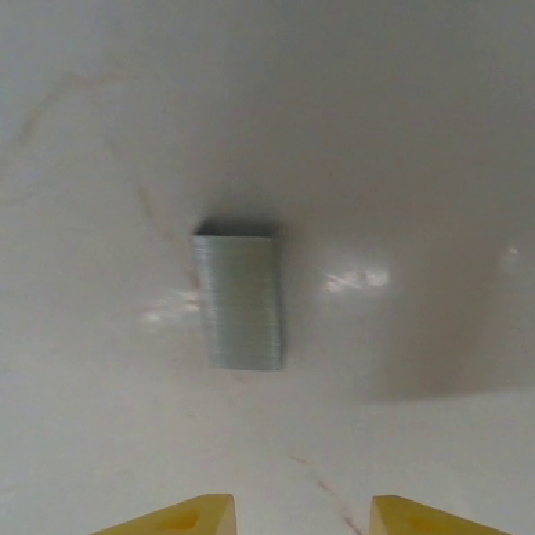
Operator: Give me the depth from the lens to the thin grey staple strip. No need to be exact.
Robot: Looks like 4 in.
